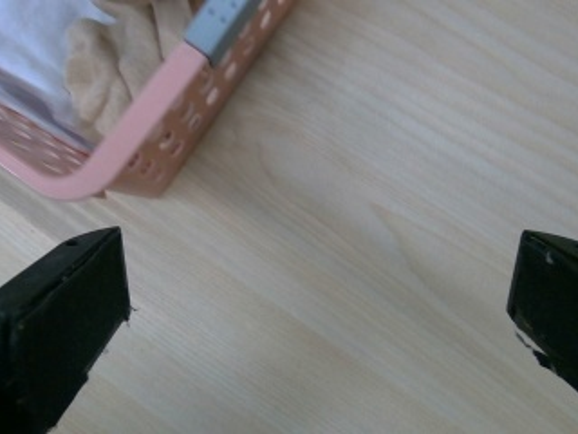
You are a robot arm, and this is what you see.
point [382, 232] z distance from camera: 20 cm
Euclidean point [382, 232]–point [432, 71]: 9 cm
Euclidean distance point [577, 199] to point [257, 66]: 18 cm
range point [477, 302] to point [524, 31]: 14 cm
point [257, 66] depth (from camera): 21 cm
point [432, 71] depth: 21 cm
